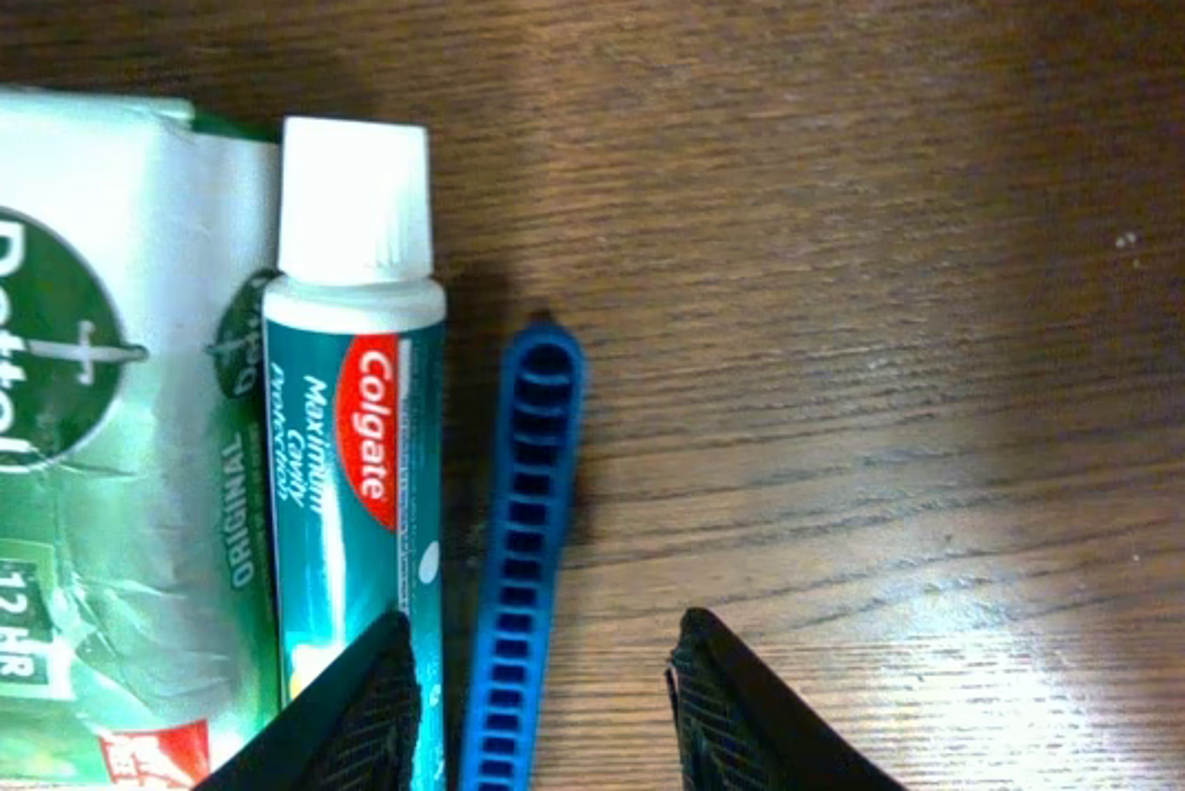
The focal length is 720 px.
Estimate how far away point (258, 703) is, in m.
0.098
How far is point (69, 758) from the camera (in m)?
0.091
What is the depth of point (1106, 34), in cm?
9.2
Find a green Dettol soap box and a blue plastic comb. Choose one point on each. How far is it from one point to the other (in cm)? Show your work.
Green Dettol soap box: pixel (58, 637), depth ~ 8.4 cm
Blue plastic comb: pixel (545, 371), depth ~ 10.0 cm
Difference in the image plane ~ 6.6 cm
Depth difference = 10.0 - 8.4 = 1.6 cm
Distance = sqrt(difference in the image plane**2 + depth difference**2) = sqrt(6.6**2 + 1.6**2) = 6.8 cm
